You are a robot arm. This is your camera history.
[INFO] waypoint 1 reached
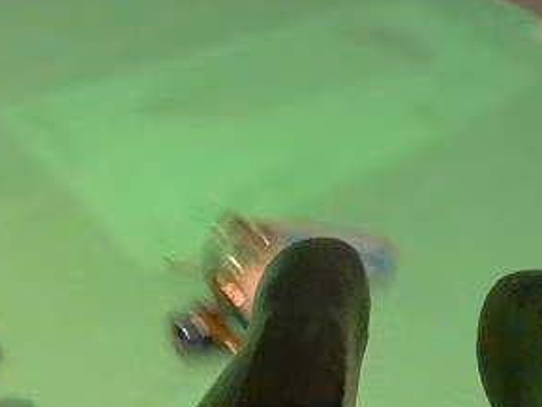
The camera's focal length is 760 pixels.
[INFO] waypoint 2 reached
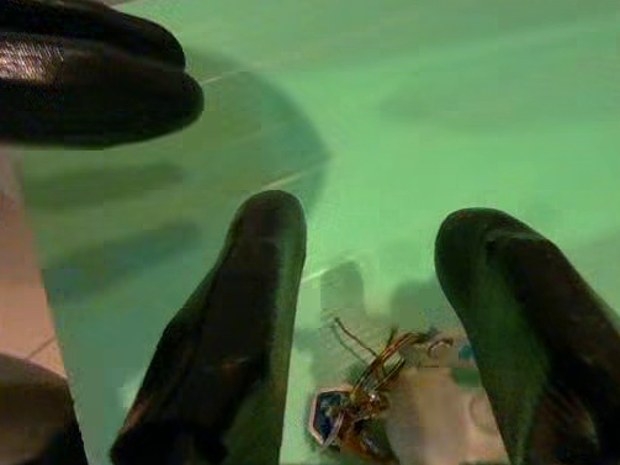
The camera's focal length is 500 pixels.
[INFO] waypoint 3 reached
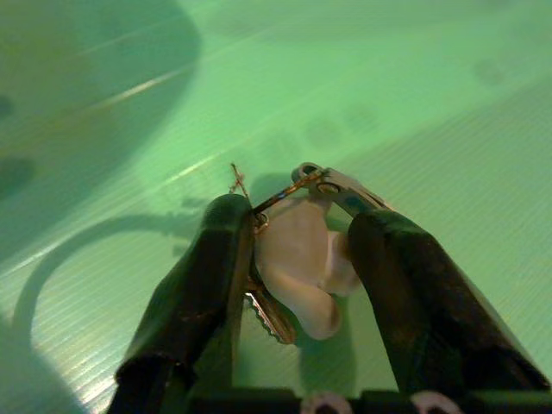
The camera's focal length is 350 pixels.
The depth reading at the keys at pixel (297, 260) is 4 in.
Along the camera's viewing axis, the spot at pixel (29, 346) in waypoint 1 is 11 in out.
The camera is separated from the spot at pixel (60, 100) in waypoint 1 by 15 in.
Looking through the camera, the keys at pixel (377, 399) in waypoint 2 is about 6 in away.
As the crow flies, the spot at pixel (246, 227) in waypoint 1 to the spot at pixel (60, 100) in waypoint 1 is 5 in.
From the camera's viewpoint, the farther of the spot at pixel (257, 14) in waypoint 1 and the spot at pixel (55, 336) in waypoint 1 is the spot at pixel (257, 14) in waypoint 1.
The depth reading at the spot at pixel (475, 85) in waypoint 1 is 18 in.
